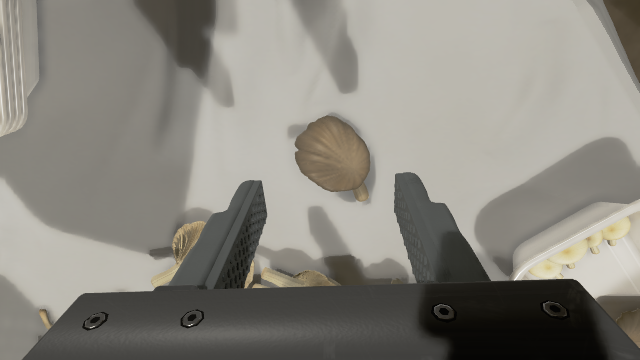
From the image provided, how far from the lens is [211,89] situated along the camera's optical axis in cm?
20.2

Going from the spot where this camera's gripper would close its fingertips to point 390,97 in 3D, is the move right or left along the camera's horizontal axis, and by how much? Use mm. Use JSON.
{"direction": "right", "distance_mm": 37}

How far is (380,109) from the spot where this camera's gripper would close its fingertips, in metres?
0.072

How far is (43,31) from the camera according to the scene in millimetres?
193

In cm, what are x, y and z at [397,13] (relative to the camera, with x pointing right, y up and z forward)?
(4.1, 8.9, 18.3)

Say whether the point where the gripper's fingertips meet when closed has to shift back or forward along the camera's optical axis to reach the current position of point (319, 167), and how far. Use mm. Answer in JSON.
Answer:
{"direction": "forward", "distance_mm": 32}

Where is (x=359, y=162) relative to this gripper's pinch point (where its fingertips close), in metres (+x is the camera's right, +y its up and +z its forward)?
(0.019, 0.018, 0.040)

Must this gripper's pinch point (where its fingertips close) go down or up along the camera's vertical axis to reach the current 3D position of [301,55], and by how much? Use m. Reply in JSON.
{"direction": "up", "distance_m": 0.077}

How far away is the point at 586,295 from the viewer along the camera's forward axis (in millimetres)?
68

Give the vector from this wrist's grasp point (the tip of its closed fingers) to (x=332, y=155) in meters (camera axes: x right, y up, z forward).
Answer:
(0.003, 0.021, 0.036)

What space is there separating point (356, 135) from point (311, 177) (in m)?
0.038

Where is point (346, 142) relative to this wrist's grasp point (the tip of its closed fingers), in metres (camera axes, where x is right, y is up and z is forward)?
(0.011, 0.029, 0.037)

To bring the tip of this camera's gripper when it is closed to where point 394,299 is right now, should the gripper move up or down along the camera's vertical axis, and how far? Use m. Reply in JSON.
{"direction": "down", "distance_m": 0.018}

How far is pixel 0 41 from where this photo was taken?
0.500 ft

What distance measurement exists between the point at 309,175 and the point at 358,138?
37mm

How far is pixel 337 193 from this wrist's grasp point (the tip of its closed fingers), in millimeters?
65

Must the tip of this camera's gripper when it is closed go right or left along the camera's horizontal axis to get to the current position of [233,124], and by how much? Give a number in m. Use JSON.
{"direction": "left", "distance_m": 0.057}

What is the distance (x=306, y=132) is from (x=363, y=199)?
0.185 feet

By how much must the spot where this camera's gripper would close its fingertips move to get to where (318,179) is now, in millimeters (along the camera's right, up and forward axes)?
(-5, 7, 29)

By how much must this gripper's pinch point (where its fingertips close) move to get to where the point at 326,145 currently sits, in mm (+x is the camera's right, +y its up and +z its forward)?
(0, 27, 37)
